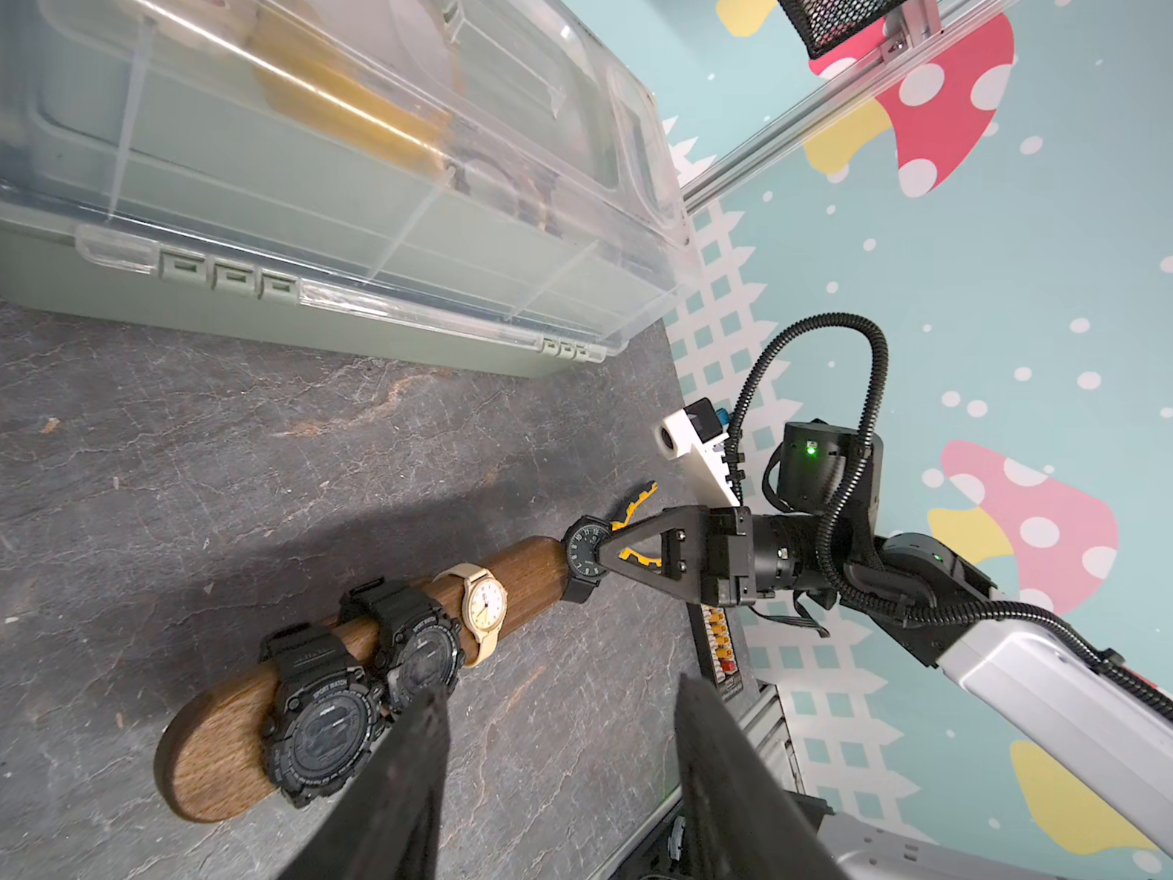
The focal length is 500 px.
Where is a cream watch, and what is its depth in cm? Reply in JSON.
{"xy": [487, 598], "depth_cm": 31.5}
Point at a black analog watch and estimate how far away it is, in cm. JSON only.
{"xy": [590, 530], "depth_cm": 39.2}
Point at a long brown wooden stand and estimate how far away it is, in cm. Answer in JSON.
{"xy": [210, 774], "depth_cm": 20.2}
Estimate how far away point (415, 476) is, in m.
0.407
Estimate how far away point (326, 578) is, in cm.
33.5
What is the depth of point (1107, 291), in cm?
52.7
